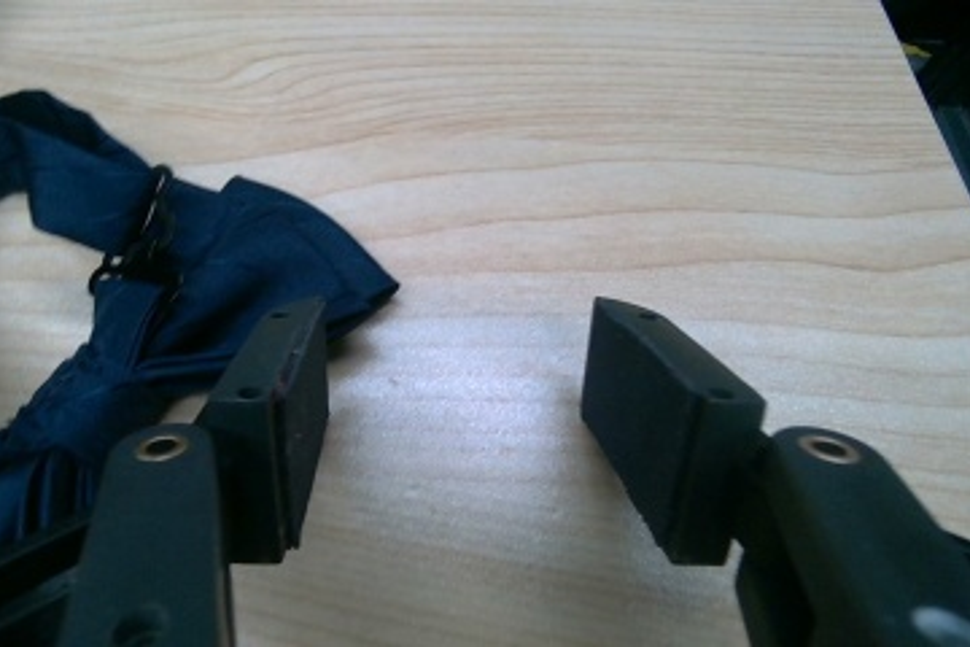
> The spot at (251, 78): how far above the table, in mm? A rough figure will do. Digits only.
0
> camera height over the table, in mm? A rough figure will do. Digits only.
109
